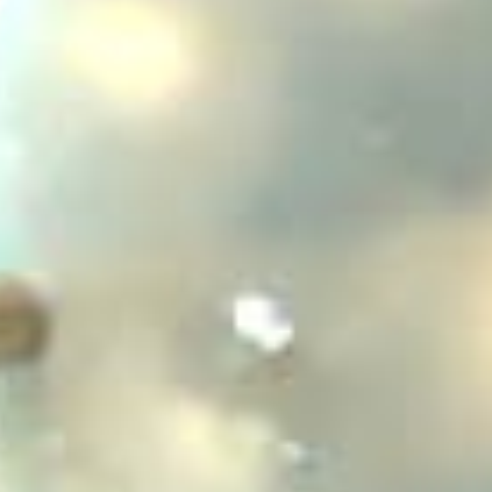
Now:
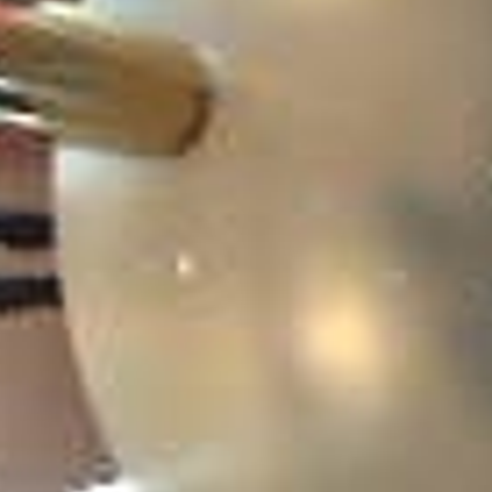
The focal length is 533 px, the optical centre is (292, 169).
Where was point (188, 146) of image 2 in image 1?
[36, 351]
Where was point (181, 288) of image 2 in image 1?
[62, 458]
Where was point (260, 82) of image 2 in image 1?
[76, 288]
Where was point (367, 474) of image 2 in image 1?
out of view
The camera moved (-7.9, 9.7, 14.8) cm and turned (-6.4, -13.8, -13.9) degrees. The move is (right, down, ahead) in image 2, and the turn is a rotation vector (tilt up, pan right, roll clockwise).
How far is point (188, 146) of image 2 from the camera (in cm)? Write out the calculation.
Same point in image 1: (36, 351)
Lens distortion: too large to triangulate
Depth ≈ 42.5 cm
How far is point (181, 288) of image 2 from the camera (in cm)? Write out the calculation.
Same point in image 1: (62, 458)
Lens distortion: too large to triangulate
Depth ≈ 41.2 cm
